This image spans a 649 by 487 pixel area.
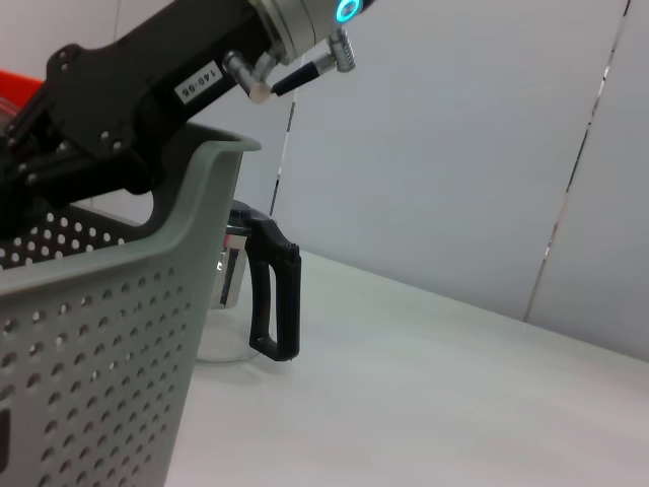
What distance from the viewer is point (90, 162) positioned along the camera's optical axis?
0.917 feet

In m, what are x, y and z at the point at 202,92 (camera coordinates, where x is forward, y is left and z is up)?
(0.291, 0.054, 0.073)

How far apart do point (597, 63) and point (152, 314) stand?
694 millimetres

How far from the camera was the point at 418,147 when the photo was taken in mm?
832

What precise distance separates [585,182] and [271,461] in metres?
0.577

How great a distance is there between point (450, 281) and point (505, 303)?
7.7 cm

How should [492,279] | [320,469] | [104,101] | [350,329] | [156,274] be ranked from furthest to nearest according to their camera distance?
[492,279] > [350,329] > [320,469] > [104,101] > [156,274]

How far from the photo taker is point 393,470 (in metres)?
0.409

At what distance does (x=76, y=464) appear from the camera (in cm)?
22.3

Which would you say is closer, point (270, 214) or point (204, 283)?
point (204, 283)

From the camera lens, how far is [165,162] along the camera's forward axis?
330 mm

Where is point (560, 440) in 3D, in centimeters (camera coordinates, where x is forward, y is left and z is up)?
(50.7, -19.7, -15.7)

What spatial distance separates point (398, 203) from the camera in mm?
855

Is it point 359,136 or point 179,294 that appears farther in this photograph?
point 359,136

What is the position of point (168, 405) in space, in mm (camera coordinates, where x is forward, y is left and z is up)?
(287, 69, -73)

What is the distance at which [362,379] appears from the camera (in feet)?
1.738

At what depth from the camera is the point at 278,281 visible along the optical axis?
47.2 centimetres

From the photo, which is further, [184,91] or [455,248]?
[455,248]

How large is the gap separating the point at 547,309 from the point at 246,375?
49.1cm

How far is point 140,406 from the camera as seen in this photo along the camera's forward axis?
259 millimetres

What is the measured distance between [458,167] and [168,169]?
0.563m

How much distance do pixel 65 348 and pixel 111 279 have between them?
26 millimetres

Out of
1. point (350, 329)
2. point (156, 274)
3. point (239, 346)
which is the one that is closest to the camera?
point (156, 274)
